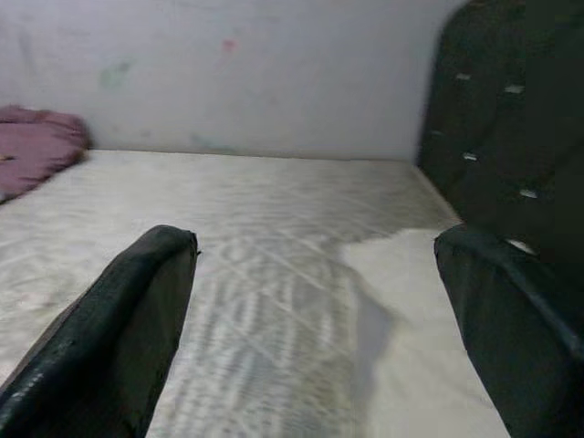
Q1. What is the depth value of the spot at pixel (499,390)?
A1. roughly 7.7 cm

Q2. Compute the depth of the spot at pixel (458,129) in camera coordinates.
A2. roughly 99.6 cm

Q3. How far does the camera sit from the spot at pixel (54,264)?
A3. roughly 75.4 cm

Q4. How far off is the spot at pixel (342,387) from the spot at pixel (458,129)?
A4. roughly 77.0 cm

